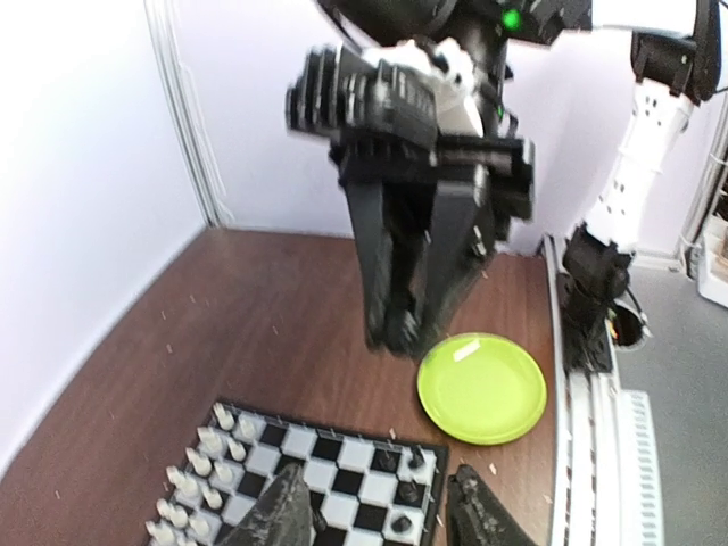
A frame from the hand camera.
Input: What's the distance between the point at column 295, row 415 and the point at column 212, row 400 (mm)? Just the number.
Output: 118
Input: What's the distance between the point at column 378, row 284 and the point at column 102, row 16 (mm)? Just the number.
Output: 733
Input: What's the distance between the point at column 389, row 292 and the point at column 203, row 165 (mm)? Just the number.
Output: 754
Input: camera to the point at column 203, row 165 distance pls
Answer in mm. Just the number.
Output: 767
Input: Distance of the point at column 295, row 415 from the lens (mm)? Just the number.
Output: 429
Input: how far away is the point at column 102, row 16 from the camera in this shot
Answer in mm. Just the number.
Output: 447
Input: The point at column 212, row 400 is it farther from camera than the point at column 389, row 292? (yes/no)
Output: Yes.
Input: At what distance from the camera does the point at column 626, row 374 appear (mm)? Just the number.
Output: 419
